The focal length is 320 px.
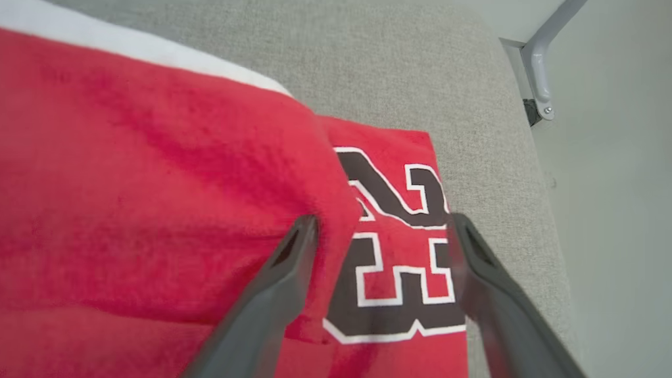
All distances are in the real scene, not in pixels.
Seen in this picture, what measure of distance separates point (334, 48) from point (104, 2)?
0.434 ft

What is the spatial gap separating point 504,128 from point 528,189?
0.051 m

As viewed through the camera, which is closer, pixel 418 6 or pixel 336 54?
pixel 336 54

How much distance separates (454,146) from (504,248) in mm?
75

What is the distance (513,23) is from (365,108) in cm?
67.2

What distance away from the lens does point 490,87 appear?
257 millimetres

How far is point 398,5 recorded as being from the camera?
0.863 feet

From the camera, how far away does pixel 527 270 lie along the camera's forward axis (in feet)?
0.643

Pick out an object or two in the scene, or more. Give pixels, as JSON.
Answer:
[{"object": "metal frame leg", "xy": [539, 66]}, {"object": "garment", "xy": [111, 192]}]

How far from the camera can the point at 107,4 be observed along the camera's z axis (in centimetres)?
19.1

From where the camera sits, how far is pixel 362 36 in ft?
0.765

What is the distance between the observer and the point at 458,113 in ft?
0.756

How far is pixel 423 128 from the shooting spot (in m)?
0.212

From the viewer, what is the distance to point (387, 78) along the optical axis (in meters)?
0.223

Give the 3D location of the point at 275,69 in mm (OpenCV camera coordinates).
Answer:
(-36, -72, 200)

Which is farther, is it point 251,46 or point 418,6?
point 418,6

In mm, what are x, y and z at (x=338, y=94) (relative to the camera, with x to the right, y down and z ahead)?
(2, -59, 205)
